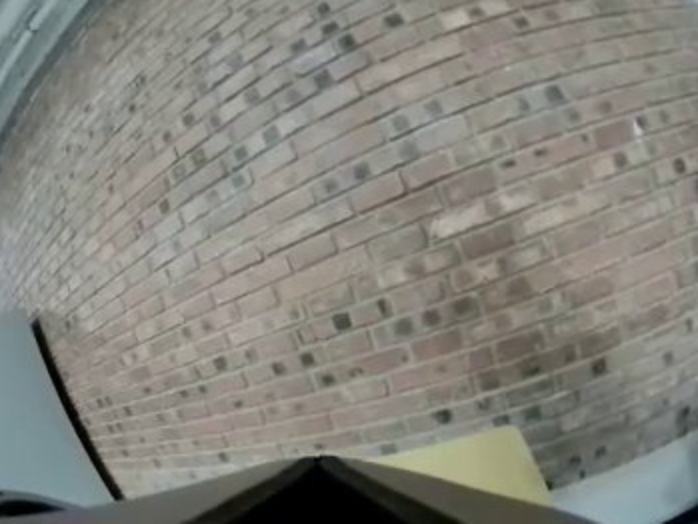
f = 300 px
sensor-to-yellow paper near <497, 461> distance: 381 millimeters.
